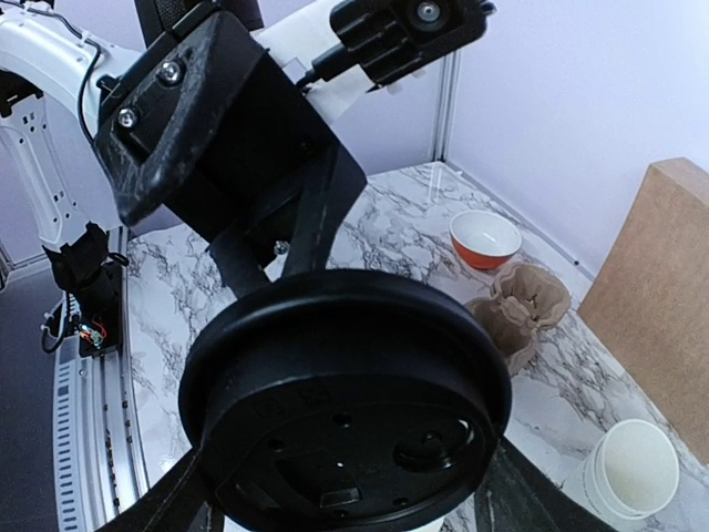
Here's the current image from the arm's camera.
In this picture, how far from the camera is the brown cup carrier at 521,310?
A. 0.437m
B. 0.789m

A

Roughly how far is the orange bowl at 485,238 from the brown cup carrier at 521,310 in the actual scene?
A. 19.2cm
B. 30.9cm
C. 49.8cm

A

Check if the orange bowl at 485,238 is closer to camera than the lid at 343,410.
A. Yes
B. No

B

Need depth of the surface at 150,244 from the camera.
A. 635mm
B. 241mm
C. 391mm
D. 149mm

A

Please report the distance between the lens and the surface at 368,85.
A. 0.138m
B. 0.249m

A

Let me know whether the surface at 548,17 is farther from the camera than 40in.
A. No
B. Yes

A

